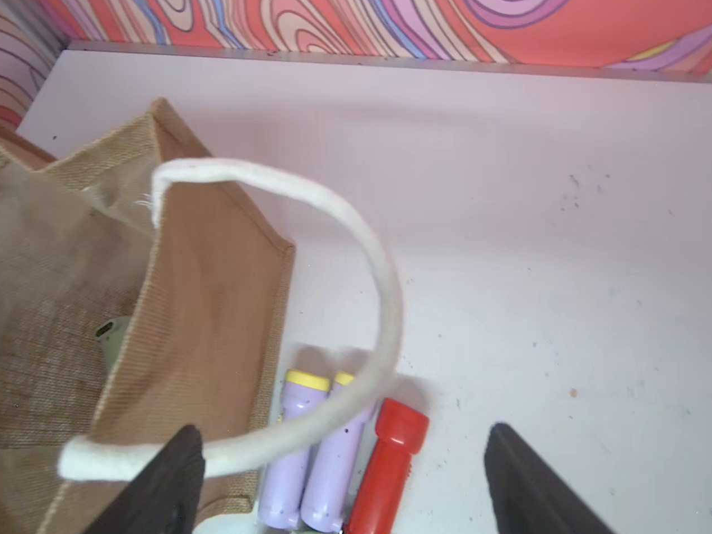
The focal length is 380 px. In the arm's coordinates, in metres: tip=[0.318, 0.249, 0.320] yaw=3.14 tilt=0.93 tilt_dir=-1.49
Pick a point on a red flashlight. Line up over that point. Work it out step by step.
Red flashlight: pixel (400, 424)
Where the gripper would land: (381, 436)
Offset right in the image ≈ 0.019 m
Offset up in the image ≈ 0.009 m
Image right, in the arm's axes = (cos(yaw), sin(yaw)) = (cos(3.14), sin(3.14)) = (-1.000, 0.002)
Image up, in the arm's axes = (-sin(yaw), cos(yaw)) = (-0.002, -1.000)
Move = offset right · image right + offset up · image up = 0.019 · (-1.000, 0.002) + 0.009 · (-0.002, -1.000) = (-0.019, -0.009) m
Target = tip + move = (0.318, 0.249) + (-0.019, -0.009) = (0.299, 0.240) m
Distance to move = √((-0.019)² + (-0.009)²) = 0.021 m
Already lined up (within 0.02 m)? 0.021 ≥ 0.02, so no
